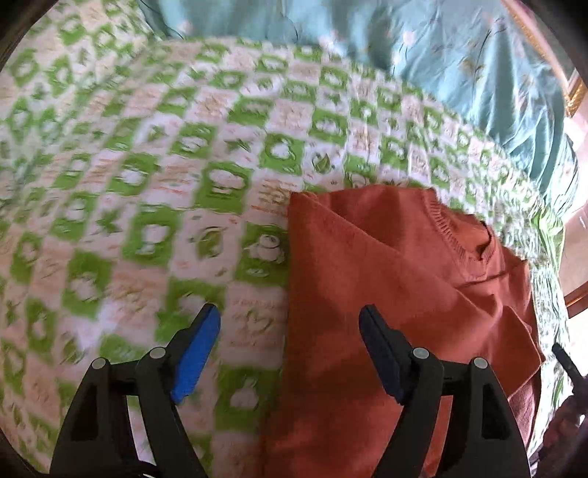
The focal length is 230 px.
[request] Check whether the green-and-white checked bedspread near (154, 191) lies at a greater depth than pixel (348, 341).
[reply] yes
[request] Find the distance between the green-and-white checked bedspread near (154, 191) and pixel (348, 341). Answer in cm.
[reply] 16.6 centimeters
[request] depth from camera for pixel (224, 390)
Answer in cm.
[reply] 10.8 centimeters
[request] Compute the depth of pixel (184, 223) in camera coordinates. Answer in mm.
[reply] 142 millimeters
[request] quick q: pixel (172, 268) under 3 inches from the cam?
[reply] no
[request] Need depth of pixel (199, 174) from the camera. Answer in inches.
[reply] 6.2 inches
